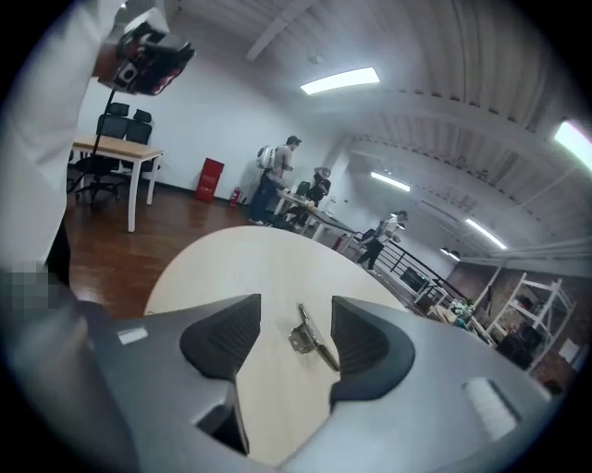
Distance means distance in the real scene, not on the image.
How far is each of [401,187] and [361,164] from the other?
4.043ft

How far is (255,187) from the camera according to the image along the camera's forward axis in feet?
7.536

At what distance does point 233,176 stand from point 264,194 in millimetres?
624

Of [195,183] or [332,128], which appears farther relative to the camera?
[332,128]

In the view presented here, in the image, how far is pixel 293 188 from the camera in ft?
8.856

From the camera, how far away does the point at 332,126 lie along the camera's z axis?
92.88 inches

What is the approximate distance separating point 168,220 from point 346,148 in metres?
3.291

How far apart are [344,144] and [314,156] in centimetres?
75.4

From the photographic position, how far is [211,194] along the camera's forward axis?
1876 millimetres

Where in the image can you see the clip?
(310, 337)

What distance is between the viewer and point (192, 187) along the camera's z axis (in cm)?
178.4

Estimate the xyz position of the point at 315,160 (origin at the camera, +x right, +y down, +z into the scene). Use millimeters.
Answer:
(398, -1524, 2631)

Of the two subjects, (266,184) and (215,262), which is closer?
(215,262)

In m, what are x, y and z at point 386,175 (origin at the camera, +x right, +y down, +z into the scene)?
(1.872, -1.230, 2.488)

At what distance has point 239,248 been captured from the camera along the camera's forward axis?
0.350 meters

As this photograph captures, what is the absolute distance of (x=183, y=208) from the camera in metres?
1.436

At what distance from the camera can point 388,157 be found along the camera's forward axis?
6.733 ft

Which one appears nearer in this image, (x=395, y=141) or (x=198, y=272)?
(x=198, y=272)
